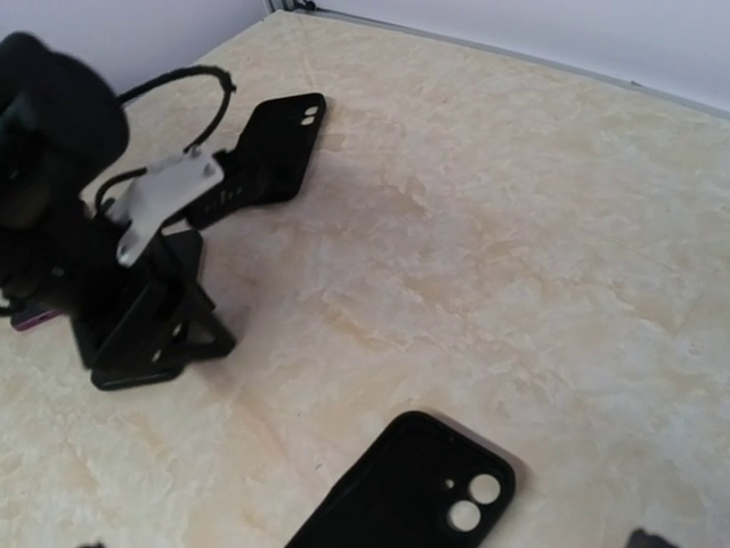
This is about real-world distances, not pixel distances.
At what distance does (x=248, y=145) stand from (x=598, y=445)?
0.41 m

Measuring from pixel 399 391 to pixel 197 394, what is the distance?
134 millimetres

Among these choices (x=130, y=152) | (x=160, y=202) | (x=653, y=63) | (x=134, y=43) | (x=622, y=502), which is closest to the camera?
(x=622, y=502)

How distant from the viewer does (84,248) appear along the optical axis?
0.29 metres

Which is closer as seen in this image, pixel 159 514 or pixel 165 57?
pixel 159 514

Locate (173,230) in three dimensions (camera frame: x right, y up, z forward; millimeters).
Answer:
(-161, 39, 490)

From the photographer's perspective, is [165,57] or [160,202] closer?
[160,202]

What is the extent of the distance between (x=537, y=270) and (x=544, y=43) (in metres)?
0.31

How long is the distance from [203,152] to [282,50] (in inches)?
16.77

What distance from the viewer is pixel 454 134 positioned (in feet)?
1.59

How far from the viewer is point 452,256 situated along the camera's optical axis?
1.289ft

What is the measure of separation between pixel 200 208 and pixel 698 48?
42.1cm

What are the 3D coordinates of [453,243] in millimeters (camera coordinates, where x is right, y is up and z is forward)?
(65, 21, 401)

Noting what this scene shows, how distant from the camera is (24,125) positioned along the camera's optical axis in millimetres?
203

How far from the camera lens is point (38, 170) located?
0.21 meters

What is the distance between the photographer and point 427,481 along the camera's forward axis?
0.948ft

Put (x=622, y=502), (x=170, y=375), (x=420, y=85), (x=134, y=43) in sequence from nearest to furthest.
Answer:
(x=622, y=502), (x=170, y=375), (x=420, y=85), (x=134, y=43)

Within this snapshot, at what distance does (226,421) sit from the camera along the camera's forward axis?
1.142 feet

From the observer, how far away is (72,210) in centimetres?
28.3

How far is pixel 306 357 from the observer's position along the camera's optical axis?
1.201 ft

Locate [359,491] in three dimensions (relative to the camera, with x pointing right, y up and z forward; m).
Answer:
(0.000, -0.113, 0.293)

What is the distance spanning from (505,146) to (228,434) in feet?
1.00

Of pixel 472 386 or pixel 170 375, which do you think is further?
pixel 170 375
